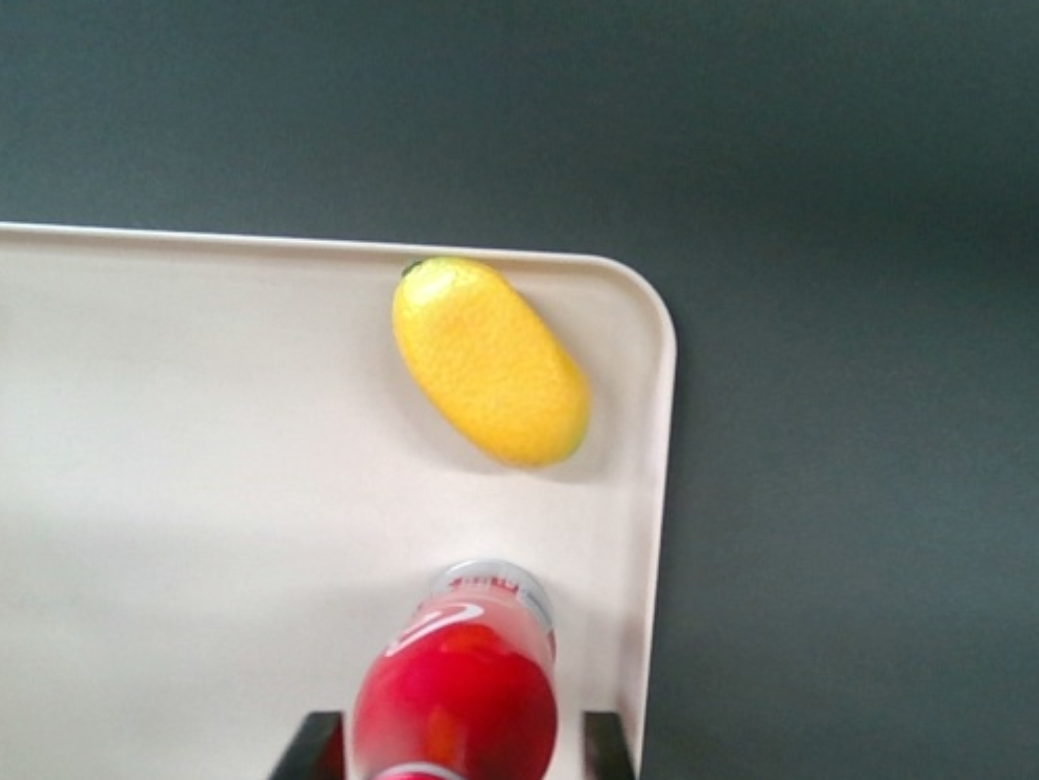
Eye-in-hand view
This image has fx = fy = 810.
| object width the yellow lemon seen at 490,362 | 46 mm |
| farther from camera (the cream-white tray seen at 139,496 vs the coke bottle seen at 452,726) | the cream-white tray |
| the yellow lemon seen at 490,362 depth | 263 mm |
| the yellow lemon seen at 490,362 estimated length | 83 mm |
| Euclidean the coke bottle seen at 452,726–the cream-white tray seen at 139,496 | 216 mm |
